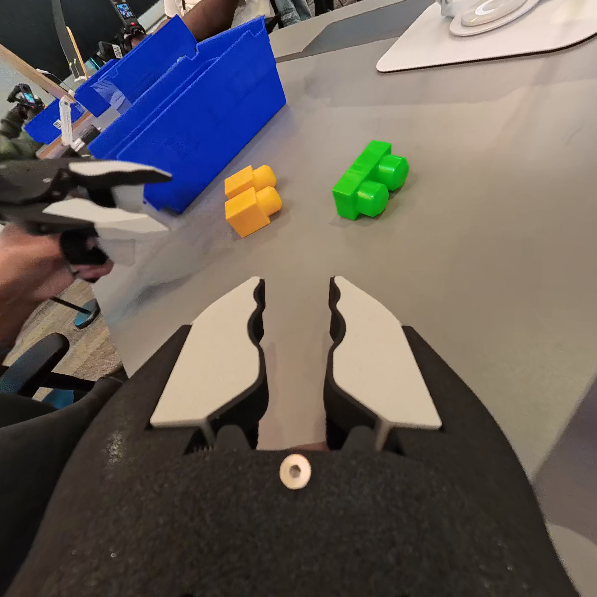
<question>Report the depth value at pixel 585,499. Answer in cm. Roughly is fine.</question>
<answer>Somewhere near 10 cm.</answer>
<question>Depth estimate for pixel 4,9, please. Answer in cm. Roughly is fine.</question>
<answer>Approximately 220 cm.</answer>
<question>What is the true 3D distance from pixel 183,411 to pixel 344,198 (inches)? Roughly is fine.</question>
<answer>About 8 in, straight-line.</answer>
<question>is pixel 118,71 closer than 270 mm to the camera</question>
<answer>no</answer>
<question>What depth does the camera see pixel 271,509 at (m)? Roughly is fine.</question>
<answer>0.04 m.</answer>
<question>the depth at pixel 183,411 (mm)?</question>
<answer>The depth is 64 mm.</answer>
